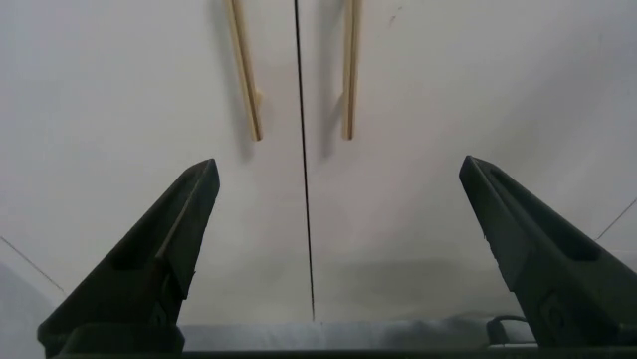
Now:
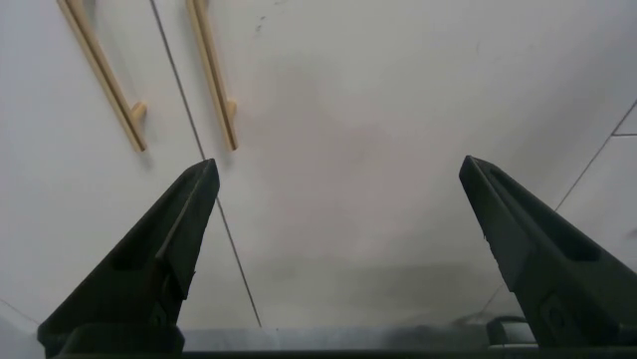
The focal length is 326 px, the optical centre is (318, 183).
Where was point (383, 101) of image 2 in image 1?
[506, 91]
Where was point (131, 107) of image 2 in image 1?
[259, 95]
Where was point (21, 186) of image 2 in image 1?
[124, 178]
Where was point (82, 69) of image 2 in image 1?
[222, 56]
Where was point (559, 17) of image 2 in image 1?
out of view
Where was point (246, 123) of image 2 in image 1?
[368, 112]
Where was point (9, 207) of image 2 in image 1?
[106, 200]
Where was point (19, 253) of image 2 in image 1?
[101, 248]
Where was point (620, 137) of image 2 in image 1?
out of view
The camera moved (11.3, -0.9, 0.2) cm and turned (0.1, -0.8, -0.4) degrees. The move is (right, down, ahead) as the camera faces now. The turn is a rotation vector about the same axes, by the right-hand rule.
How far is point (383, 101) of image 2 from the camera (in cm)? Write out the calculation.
In image 1: (506, 91)
Lens distortion: small
Without the rotation = (506, 91) rotated by (-0.1, 0.8, 0.4) degrees = (513, 92)
Parallax in x = 513 - 383 = 130 px
Pixels from centre = 513 - 318 = 195 px
Depth = (focal length · move right - pixels from centre · move ahead) / parallax = (326 · 11.3 - 195 · 0.2) / 130 = (3683.8 - 39) / 130 = 3644.8 / 130 = 28.0 cm
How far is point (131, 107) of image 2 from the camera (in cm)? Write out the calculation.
In image 1: (259, 95)
Lens distortion: small
Without the rotation = (259, 95) rotated by (-0.1, 0.8, 0.4) degrees = (264, 95)
Parallax in x = 264 - 131 = 133 px
Pixels from centre = 264 - 318 = -54 px
Depth = (focal length · move right - pixels from centre · move ahead) / parallax = (326 · 11.3 - (-54) · 0.2) / 133 = (3683.8 - (-10.8)) / 133 = 3694.6 / 133 = 27.8 cm
